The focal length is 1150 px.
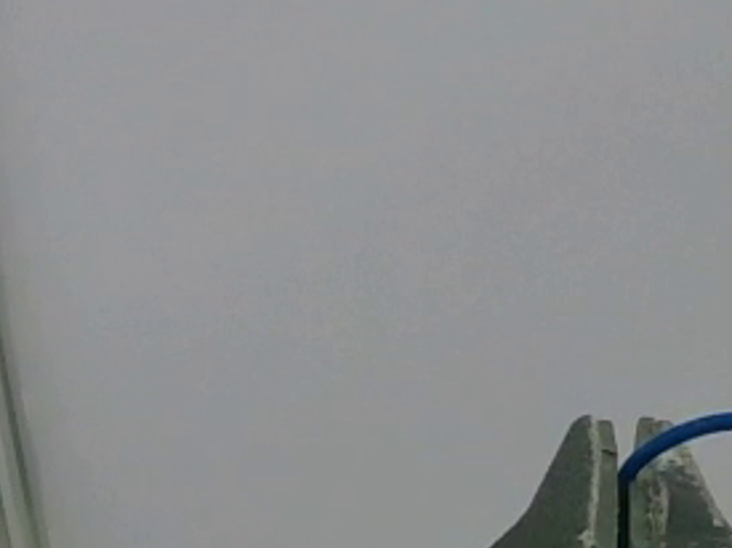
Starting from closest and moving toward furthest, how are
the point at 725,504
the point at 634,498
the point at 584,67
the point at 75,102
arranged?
the point at 634,498 → the point at 584,67 → the point at 725,504 → the point at 75,102

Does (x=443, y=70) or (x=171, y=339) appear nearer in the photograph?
(x=443, y=70)

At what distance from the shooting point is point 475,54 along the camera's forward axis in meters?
0.712

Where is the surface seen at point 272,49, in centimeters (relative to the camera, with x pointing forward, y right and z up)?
(75.2, -5.4, 14.1)

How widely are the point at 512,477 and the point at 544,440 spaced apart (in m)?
0.037

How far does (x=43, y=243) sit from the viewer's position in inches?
33.11

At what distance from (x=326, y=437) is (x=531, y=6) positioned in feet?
1.074

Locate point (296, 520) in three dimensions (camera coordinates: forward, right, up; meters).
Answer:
(0.846, -0.045, -0.175)

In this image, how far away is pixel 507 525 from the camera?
0.799m

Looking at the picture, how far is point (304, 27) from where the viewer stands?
2.433 ft

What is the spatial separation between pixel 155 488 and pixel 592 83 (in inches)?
16.90

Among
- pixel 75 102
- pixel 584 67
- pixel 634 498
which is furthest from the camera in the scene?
pixel 75 102

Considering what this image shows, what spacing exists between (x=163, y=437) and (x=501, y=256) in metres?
0.282

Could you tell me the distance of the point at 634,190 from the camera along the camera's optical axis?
704 mm

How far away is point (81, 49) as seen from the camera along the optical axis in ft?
2.599

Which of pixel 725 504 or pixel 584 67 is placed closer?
pixel 584 67

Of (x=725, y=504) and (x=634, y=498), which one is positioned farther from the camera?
(x=725, y=504)

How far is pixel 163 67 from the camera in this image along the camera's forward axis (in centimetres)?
77.8

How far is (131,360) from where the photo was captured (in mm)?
847

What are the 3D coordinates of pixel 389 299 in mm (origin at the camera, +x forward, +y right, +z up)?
(776, 19, -17)

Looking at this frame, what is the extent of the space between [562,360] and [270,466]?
22.6 centimetres

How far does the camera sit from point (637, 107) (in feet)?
2.261

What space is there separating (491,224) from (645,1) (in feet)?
0.561
